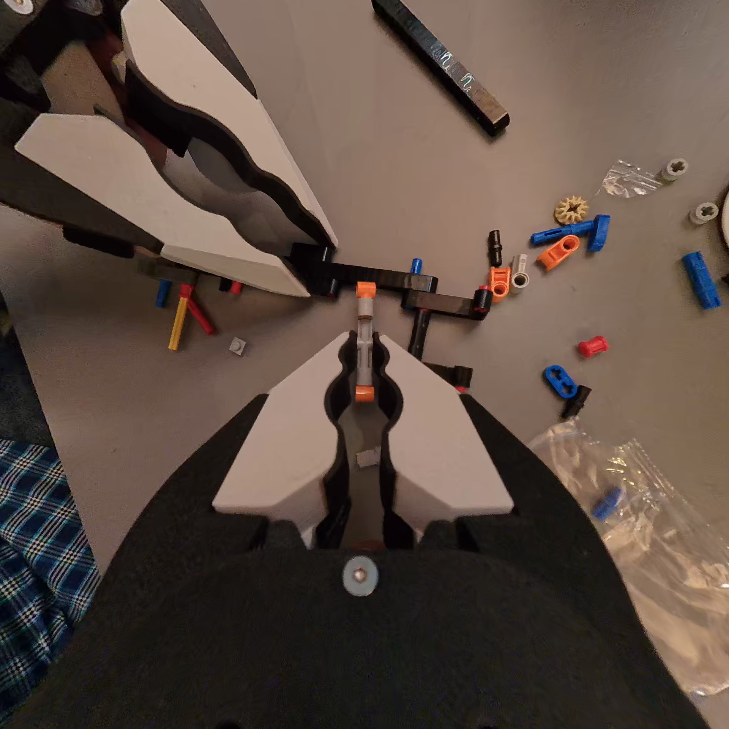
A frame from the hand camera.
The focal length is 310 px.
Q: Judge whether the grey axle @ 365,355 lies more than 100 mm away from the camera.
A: Yes
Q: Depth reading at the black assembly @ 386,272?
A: About 149 mm
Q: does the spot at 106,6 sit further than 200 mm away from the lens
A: No
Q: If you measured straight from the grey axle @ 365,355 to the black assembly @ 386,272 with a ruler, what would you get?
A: About 42 mm
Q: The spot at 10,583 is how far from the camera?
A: About 188 mm
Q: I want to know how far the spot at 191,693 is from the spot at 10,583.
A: About 264 mm
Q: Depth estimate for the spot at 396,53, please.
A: About 162 mm
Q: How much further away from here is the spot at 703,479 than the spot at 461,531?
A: About 62 mm
